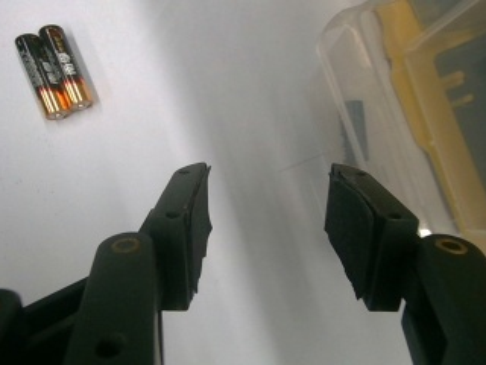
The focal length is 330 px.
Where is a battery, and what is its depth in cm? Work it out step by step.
Pixel: (52, 34)
Opposite edges: (48, 26), (84, 108)
Span in pixels = √((84 − 48)² + (108 − 26)²) = 90 px
Physical span ≈ 5.0 cm
Depth = focal length × physical span / span in pixels = 330 × 5.0 / 90 = 18.3 cm
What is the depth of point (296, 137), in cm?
21.4
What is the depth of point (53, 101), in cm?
18.8
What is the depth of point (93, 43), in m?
0.204
